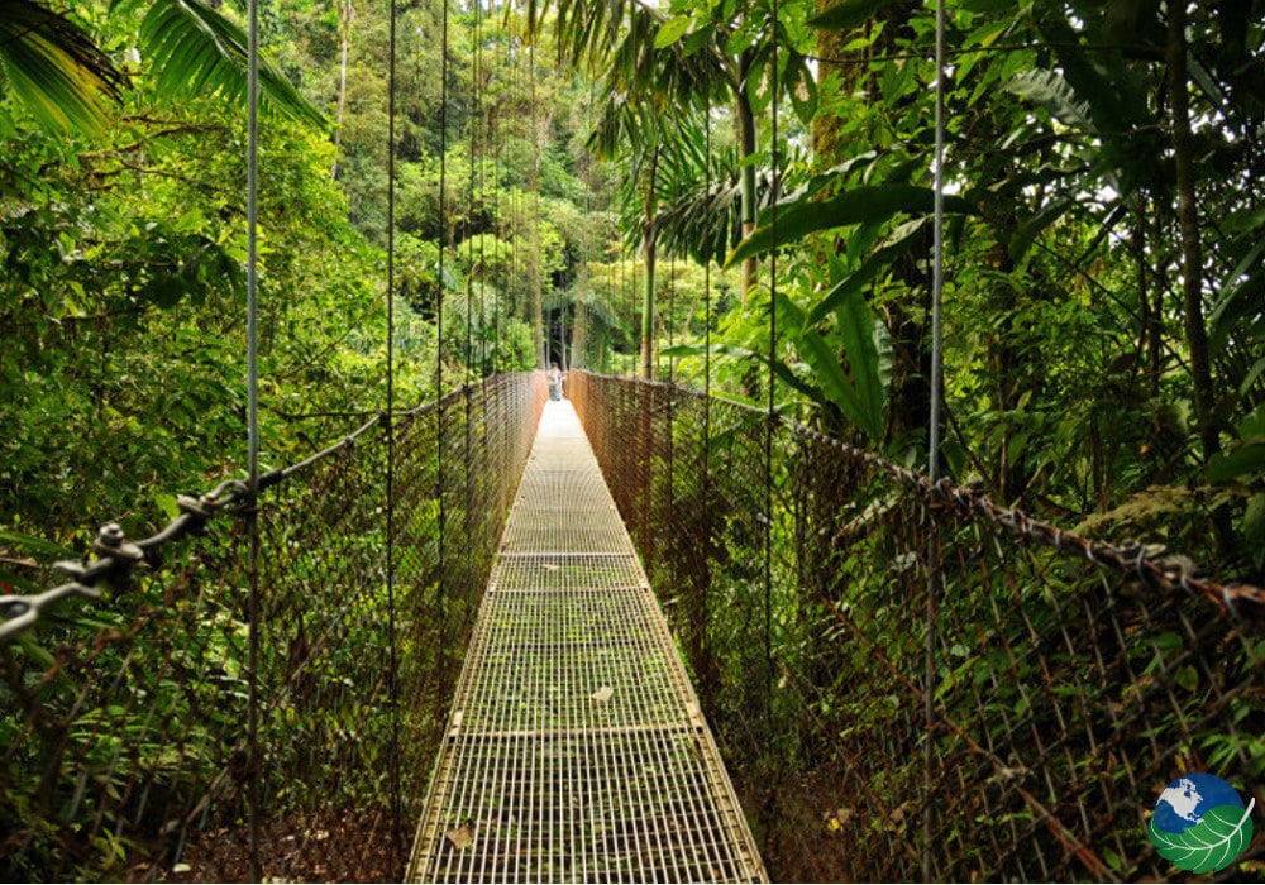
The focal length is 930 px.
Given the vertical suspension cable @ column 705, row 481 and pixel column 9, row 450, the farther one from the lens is the vertical suspension cable @ column 705, row 481.
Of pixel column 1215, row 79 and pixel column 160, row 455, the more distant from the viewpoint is pixel column 160, row 455.
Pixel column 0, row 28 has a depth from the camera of 2.73m.
